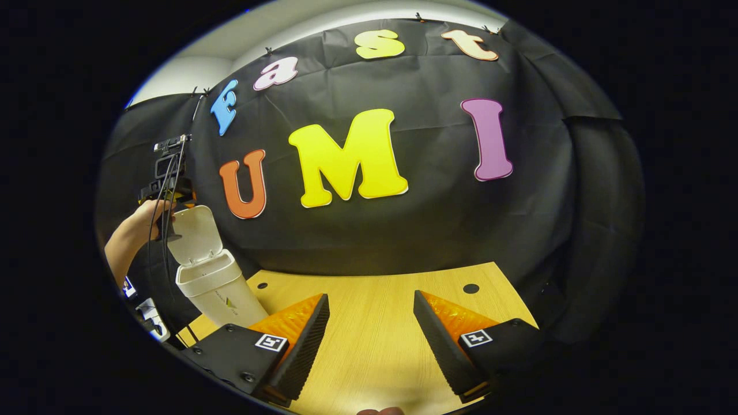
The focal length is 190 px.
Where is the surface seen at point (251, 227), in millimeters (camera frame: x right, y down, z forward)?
(-504, 72, 675)

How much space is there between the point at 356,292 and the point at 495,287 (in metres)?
0.48

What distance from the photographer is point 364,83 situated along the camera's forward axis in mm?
470

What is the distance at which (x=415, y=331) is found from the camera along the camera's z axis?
1.231 feet

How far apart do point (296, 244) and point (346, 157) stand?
1.351ft

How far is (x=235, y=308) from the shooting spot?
31.3 cm

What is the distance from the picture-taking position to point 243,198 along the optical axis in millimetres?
639

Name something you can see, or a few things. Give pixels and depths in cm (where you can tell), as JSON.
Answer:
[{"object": "pale wooden desktop", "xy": [380, 344], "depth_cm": 34.8}, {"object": "garbage bin", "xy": [221, 290]}]

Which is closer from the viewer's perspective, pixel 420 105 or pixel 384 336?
pixel 384 336

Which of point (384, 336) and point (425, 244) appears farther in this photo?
point (425, 244)

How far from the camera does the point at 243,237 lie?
691 millimetres

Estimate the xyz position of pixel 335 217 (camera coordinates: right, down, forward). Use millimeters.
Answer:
(-111, 16, 597)

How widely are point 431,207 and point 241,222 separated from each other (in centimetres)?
76.2

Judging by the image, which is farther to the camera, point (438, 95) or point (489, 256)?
point (489, 256)

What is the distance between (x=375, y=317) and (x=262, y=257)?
60.7cm

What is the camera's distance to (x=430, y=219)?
0.55m

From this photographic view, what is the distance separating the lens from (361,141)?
1.677 feet

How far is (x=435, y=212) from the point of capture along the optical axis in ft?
1.77
